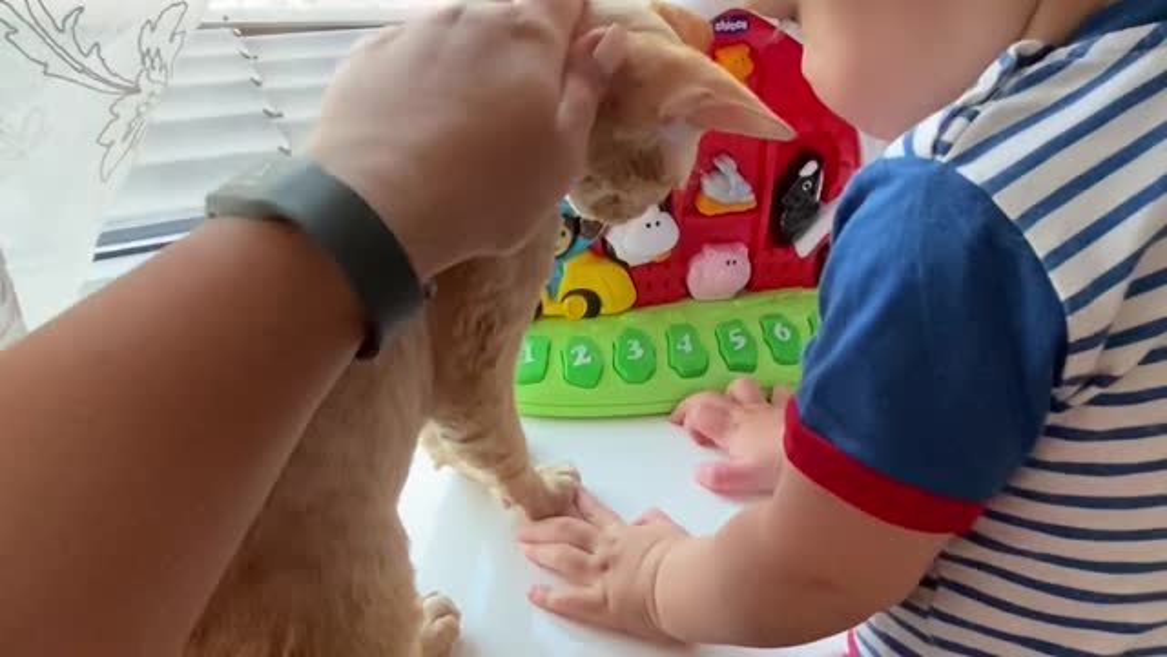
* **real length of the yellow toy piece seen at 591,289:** 47 mm.
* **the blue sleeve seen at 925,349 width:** 82 mm.
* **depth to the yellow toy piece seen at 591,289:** 991 mm.
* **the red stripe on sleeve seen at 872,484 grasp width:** 14 mm.
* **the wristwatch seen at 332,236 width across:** 19 mm.
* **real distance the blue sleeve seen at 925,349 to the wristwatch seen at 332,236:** 198 mm.
